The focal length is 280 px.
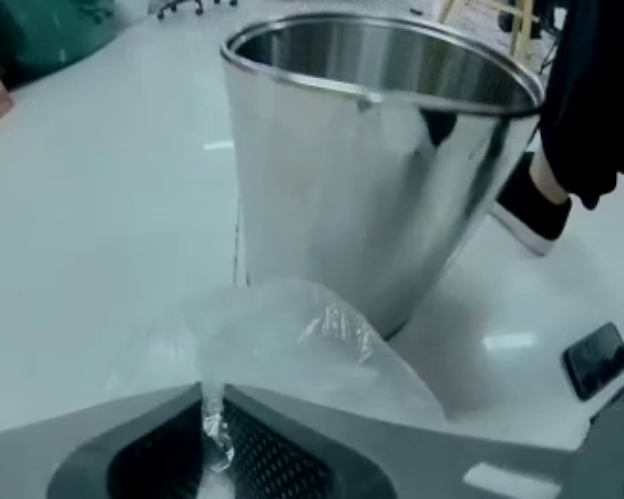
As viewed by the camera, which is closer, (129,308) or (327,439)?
(327,439)

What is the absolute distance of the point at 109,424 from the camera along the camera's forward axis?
6.1cm

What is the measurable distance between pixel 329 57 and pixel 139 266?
395 mm

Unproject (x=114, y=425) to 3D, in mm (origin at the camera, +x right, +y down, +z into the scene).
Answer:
(-53, 53, 61)

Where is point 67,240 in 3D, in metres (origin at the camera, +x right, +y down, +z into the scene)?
(-0.450, -0.019, 0.404)

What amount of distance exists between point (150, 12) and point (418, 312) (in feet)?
10.292

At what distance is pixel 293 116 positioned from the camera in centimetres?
16.4

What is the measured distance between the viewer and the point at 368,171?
0.178 m

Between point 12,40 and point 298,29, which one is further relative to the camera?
point 12,40

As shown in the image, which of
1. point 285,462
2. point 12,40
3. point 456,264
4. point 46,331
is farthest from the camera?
point 12,40

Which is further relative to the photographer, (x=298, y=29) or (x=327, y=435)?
(x=298, y=29)

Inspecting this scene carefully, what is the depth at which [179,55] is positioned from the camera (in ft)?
3.444

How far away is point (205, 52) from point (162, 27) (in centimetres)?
94.8

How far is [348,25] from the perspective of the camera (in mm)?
273

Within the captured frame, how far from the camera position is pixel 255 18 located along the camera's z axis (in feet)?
5.116

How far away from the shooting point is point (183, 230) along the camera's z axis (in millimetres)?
453

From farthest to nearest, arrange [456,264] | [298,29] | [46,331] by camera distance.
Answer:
[456,264], [46,331], [298,29]

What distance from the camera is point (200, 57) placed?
40.02 inches

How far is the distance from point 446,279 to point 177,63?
1220mm

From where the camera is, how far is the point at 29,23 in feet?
2.493

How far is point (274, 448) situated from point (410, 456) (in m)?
0.039

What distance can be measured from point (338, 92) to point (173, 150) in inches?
22.66

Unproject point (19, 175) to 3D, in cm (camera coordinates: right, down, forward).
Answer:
(-77.6, -21.7, 50.1)
